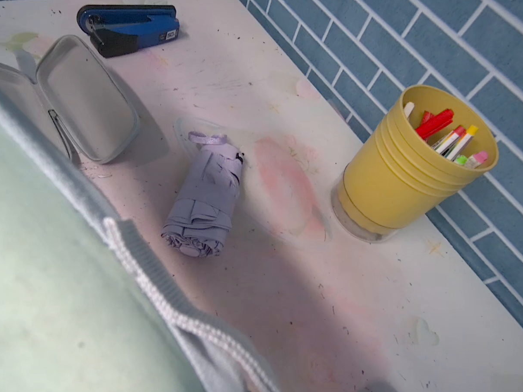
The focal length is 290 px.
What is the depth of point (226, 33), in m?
0.582
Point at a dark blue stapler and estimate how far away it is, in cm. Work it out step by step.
Position in the image: (121, 28)
Edge pixels: (83, 31), (178, 31)
Span in the image = 178 - 83 = 95 px
Real span ≈ 15.2 cm
Depth = focal length · real span / span in the image = 290 · 15.2 / 95 = 46.4 cm
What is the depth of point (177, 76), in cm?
48.6
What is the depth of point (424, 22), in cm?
41.2
